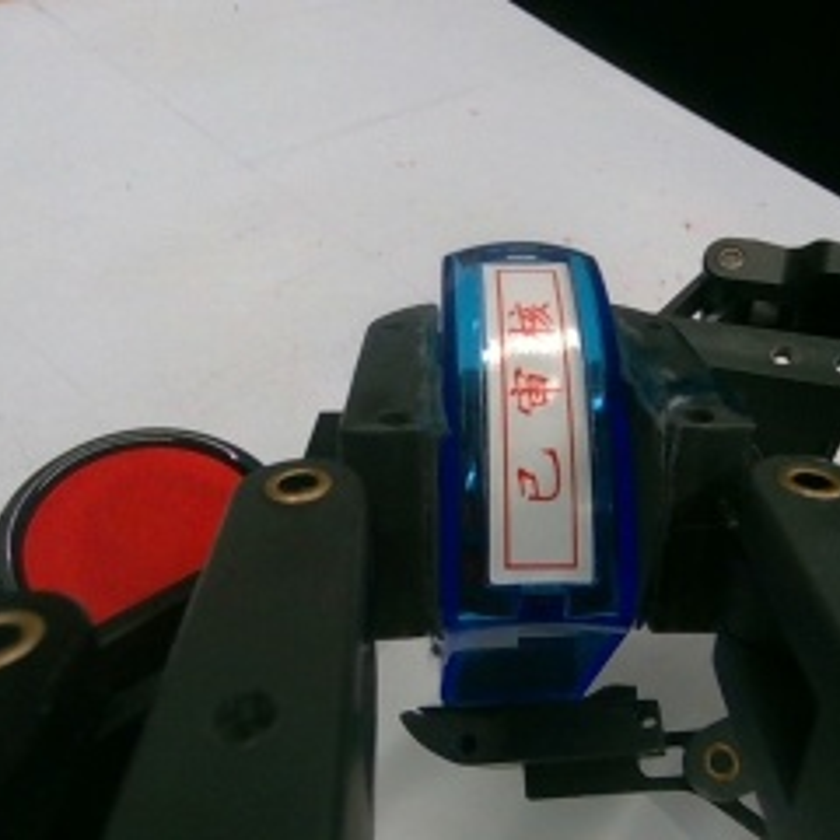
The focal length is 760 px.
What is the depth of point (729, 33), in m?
0.63
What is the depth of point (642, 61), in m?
0.66
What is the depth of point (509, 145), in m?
0.38
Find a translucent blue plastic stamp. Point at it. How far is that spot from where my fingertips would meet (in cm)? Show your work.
Where the fingertips would meet: pixel (510, 387), depth ~ 10.8 cm
Translucent blue plastic stamp: pixel (533, 460), depth ~ 9.0 cm
Ahead = object depth - fingertip depth = 9.0 - 10.8 = -1.8 cm
Right of the fingertips ~ 0.2 cm
Down from the fingertips ~ 0.9 cm
Straight-line distance = sqrt(ahead**2 + right**2 + down**2) = sqrt((-1.8)**2 + 0.2**2 + 0.9**2) = 2.0 cm
